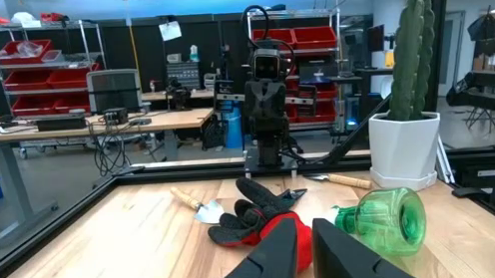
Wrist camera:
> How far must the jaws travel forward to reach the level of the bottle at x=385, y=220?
around 10.3 in
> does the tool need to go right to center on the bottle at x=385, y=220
yes
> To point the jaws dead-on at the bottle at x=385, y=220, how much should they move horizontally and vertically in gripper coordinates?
right by 4.9 in / down by 5.1 in
